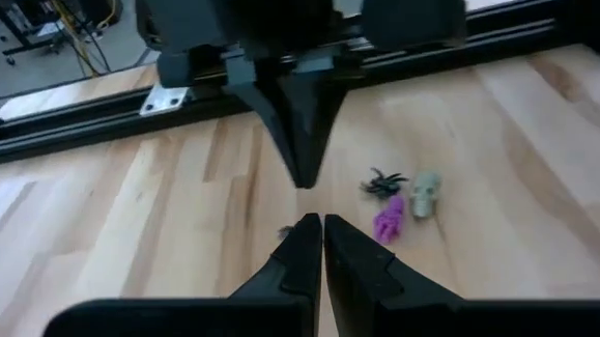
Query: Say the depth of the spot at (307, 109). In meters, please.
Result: 0.191 m
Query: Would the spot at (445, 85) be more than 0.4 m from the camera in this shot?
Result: no
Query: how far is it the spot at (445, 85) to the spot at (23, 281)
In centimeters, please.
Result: 39.9 cm
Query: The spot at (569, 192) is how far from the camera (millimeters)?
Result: 214 mm
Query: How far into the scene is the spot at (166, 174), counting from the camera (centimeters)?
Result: 31.6 cm
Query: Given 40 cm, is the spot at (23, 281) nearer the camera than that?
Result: yes
